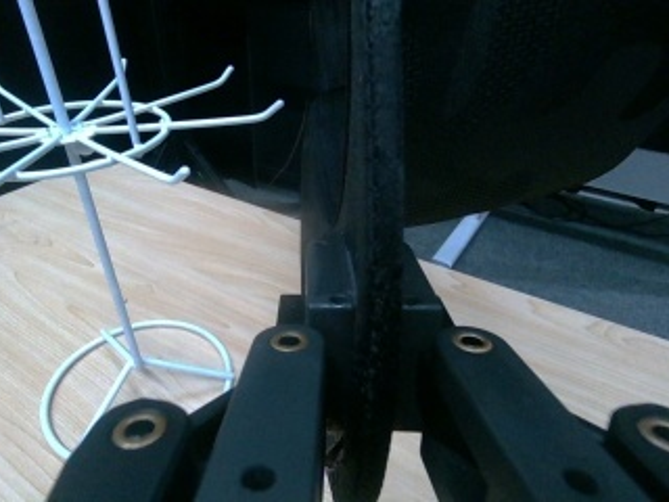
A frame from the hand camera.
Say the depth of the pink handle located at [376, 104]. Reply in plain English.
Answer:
I can't find the pink handle in this picture.
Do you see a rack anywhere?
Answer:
yes
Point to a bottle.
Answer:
I can't answer that: there isn't a bottle in the photo.
